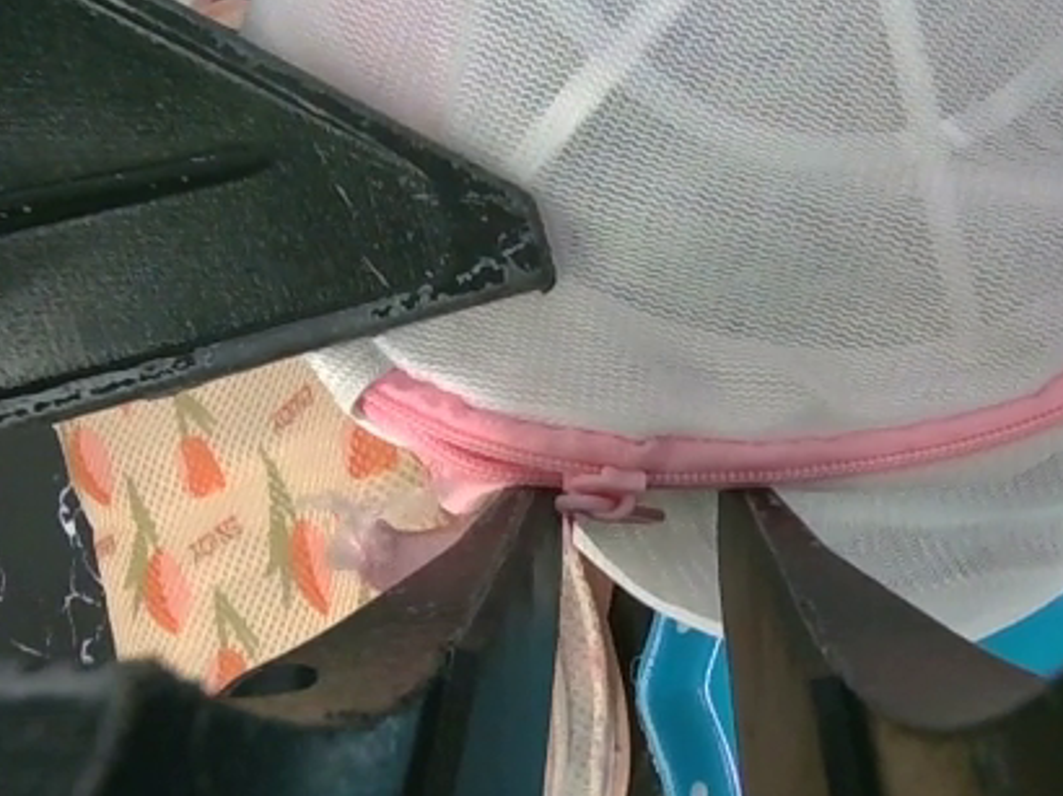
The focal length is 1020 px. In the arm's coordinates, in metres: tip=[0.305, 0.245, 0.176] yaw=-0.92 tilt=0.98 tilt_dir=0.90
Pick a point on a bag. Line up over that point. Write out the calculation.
Bag: pixel (843, 66)
Where the gripper would land: (633, 490)
Offset right in the image ~ 0.033 m
Offset up in the image ~ 0.058 m
Image right, in the arm's axes = (cos(yaw), sin(yaw)) = (cos(-0.92), sin(-0.92)) = (0.606, -0.796)
Image up, in the arm's axes = (-sin(yaw), cos(yaw)) = (0.796, 0.606)
Move = offset right * image right + offset up * image up = 0.033 * (0.606, -0.796) + 0.058 * (0.796, 0.606) = (0.066, 0.009) m
Goal = tip + move = (0.305, 0.245) + (0.066, 0.009) = (0.371, 0.254) m
Distance to move = sqrt(0.066**2 + 0.009**2) = 0.067 m
Lined up before the move (within 0.02 m)? 0.067 >= 0.02, so no
